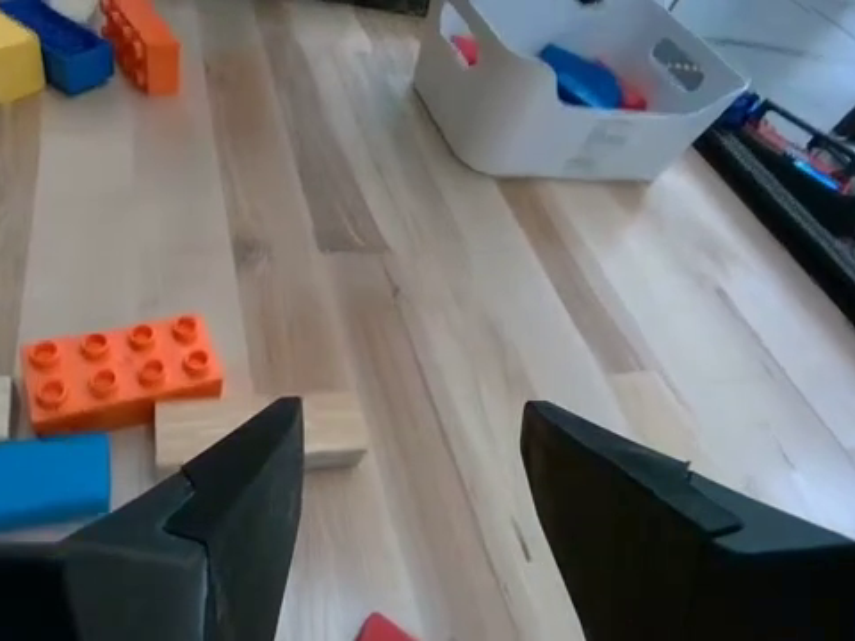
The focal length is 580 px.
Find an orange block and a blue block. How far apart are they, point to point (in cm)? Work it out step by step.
Orange block: pixel (98, 374), depth ≈ 19.7 cm
Blue block: pixel (16, 483), depth ≈ 17.5 cm
Offset across the image ≈ 3.5 cm
Depth offset = 19.7 − 17.5 = 2.2 cm
Distance = √(offset across the image² + depth offset²) = √(3.5² + 2.2²) = 4.1 cm
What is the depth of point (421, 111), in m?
0.408
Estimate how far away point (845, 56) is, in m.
3.754
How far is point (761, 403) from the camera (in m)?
0.311
